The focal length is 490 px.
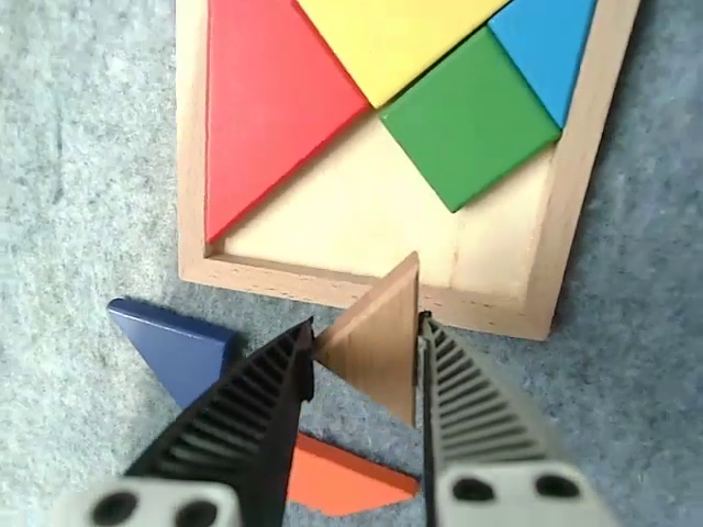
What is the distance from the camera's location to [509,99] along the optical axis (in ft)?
0.426

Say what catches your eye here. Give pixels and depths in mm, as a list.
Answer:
- tray (330, 288): 159 mm
- brown triangle (379, 344): 115 mm

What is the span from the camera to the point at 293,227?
161mm

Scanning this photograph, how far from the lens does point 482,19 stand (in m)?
0.125

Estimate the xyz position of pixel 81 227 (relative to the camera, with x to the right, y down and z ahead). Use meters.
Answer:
(-0.098, -0.013, 0.181)

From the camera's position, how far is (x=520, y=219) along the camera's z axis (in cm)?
14.5

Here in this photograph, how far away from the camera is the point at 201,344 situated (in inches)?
6.91

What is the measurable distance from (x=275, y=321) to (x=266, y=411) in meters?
0.083

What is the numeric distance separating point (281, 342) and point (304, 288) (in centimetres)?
4.6

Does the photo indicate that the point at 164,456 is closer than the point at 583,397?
Yes

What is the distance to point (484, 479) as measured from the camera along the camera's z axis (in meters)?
0.074

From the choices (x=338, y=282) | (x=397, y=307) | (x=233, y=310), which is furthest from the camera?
(x=233, y=310)

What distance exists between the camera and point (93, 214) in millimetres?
179

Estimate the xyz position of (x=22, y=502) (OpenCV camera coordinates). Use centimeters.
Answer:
(-16.0, 11.6, 23.9)

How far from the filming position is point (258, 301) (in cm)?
17.6

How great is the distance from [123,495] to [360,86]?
11.0 centimetres

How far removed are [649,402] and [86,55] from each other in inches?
8.34

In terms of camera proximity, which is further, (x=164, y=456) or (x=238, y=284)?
(x=238, y=284)
